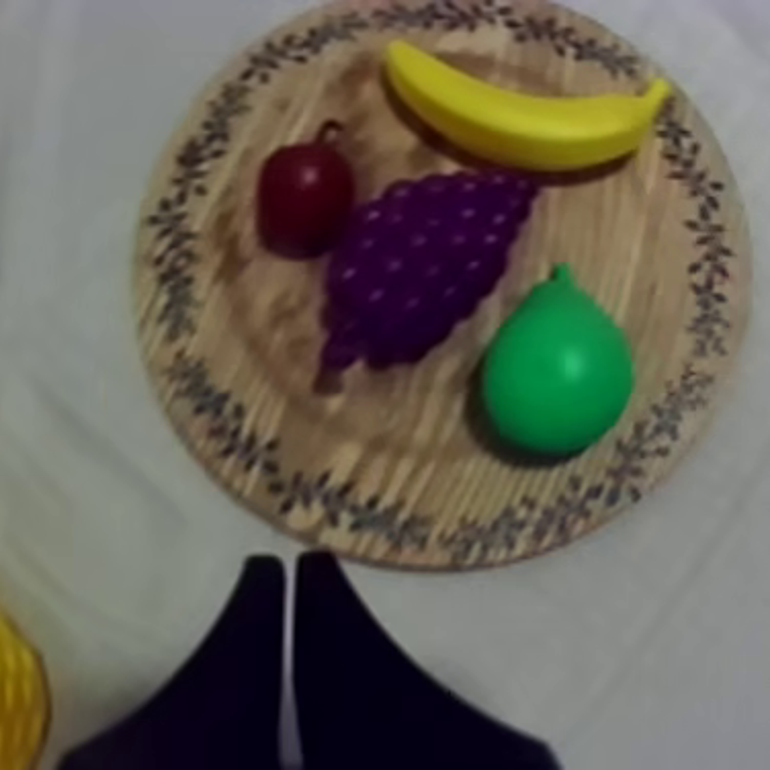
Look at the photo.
<question>If a text caption were centered exactly between the banana and the small red fruit at [306, 191], on which side of the caption would the small red fruit at [306, 191] be: left or right?</question>
<answer>Left</answer>
<question>To make space for a caption beside the banana, away from the small red fruit at [306, 191], should the image be padded on the left or right edge?</question>
<answer>Right</answer>
